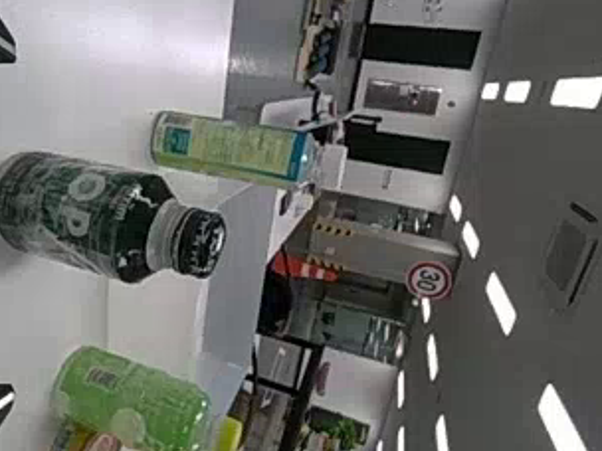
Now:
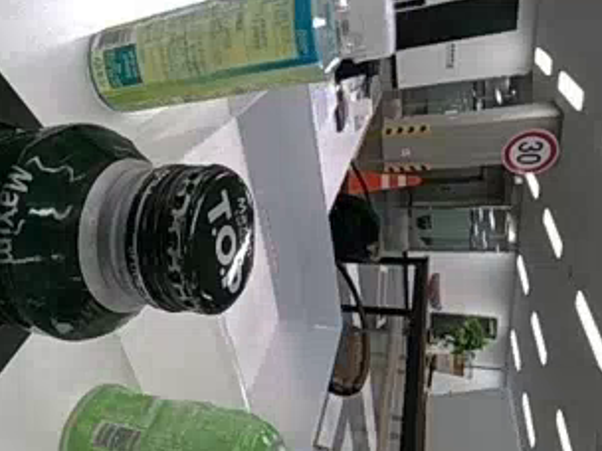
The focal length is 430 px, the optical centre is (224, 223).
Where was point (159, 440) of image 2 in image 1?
[134, 383]
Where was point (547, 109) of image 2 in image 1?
[450, 249]
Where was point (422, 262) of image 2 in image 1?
[319, 348]
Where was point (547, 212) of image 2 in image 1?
[432, 338]
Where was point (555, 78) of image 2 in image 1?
[462, 224]
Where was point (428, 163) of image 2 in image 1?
[345, 265]
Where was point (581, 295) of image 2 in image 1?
[442, 420]
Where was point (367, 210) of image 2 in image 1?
[285, 288]
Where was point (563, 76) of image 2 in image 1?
[468, 225]
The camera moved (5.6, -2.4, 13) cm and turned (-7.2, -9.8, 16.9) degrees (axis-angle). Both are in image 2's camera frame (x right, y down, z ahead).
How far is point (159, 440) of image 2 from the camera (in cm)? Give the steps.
Same point in image 1: (134, 383)
Lens distortion: small
With the camera's turn undone = (134, 383) rotated by (7.2, 9.8, -16.9) degrees = (250, 331)
Disparity in y = 331 − 440 = -109 px
Pixels from centre = 331 − 223 = 108 px
Depth = (focal length × move down − pixels from centre × move ahead) ÷ disparity = (430 × (-2.4) − 108 × 13) ÷ (-109) = (-1032 − 1404) ÷ (-109) = -2436 ÷ (-109) = 22.3 cm
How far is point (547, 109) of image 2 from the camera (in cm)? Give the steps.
Same point in image 1: (450, 249)
Lens distortion: small
With the camera's turn undone = (450, 249) rotated by (7.2, 9.8, -16.9) degrees = (545, 108)
Disparity in x = 545 − 547 = -2 px, too small to triangulate
Estimated depth ≈ 583.6 cm
